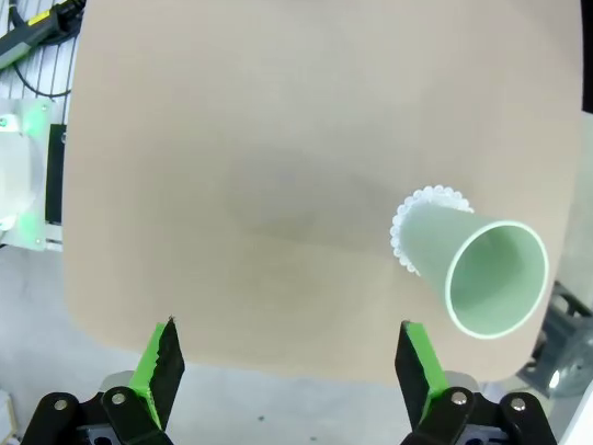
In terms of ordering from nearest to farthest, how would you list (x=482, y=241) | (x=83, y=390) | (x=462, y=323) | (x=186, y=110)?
(x=462, y=323) < (x=482, y=241) < (x=186, y=110) < (x=83, y=390)

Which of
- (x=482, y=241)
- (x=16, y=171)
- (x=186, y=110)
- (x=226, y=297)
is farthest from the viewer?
(x=16, y=171)

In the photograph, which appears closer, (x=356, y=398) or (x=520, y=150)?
(x=520, y=150)

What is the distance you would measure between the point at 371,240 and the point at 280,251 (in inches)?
3.78

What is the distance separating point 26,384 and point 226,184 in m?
1.833

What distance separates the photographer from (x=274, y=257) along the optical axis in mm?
413

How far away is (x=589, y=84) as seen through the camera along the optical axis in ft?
1.860

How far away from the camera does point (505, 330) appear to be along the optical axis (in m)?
0.262

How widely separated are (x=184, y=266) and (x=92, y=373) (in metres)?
1.419

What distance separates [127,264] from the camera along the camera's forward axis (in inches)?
16.18

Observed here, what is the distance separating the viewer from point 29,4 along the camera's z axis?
47.8 centimetres

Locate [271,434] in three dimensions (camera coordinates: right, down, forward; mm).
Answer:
(-102, 918, 1547)

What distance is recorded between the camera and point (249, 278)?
416 millimetres

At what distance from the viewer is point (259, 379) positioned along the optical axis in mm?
1495

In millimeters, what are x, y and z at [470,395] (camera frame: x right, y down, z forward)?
(45, 45, 89)

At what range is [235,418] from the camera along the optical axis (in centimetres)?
152.9

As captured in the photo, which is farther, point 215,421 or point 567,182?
point 215,421

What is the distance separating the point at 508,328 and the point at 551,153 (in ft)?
0.830

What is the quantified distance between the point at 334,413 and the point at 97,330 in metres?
1.353

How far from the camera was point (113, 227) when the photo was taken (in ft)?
1.321

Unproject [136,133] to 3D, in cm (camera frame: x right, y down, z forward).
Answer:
(-16.7, -9.4, 38.5)

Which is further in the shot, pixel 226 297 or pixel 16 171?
pixel 16 171

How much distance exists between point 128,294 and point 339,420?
1402 mm
